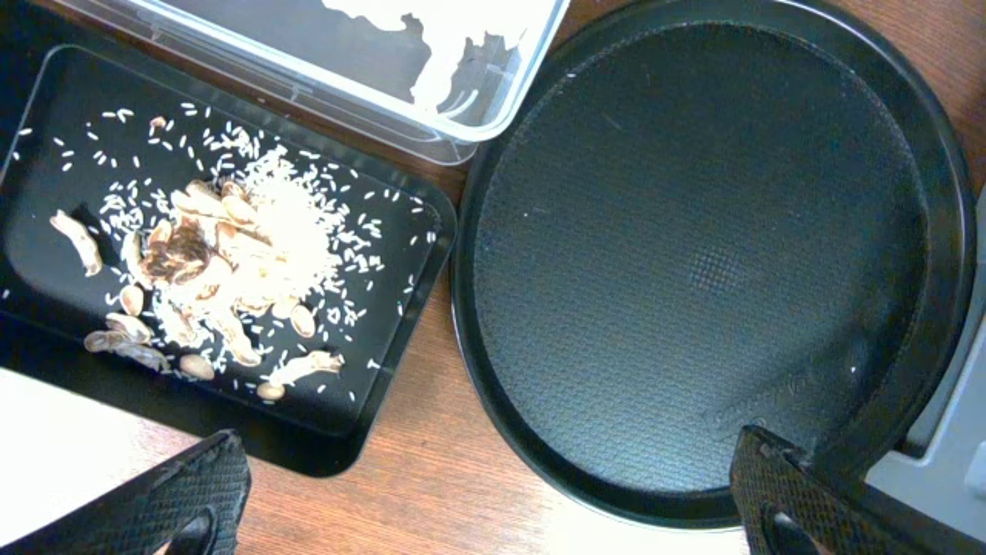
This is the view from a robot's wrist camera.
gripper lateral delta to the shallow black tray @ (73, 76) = 24.6 cm to the left
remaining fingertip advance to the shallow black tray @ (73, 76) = 24.0 cm
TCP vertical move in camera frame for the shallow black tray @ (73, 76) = Up
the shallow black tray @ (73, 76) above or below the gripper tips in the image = Above
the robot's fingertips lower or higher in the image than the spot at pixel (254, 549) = Higher
